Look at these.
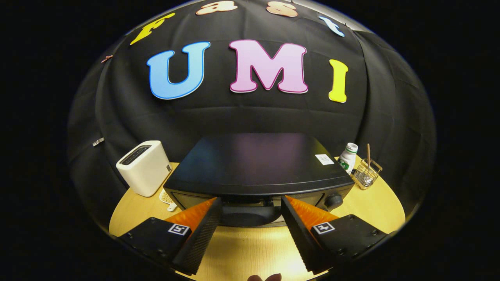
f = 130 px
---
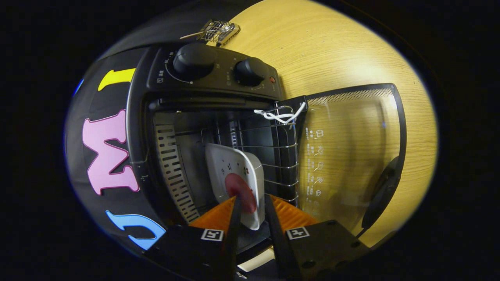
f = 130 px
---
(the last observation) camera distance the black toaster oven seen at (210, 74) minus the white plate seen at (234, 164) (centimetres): -7.7
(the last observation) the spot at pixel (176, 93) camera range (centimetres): 7.6
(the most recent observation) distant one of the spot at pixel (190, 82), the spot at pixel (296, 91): spot at pixel (296, 91)
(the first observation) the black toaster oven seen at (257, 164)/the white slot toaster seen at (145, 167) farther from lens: white slot toaster
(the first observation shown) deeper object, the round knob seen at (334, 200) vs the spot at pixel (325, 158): spot at pixel (325, 158)
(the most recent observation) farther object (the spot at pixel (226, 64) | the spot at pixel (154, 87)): spot at pixel (226, 64)
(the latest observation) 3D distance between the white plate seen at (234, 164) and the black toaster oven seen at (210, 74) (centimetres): 12.6
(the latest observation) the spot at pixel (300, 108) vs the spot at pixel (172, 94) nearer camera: spot at pixel (172, 94)
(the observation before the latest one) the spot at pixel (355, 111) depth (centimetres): 63.2
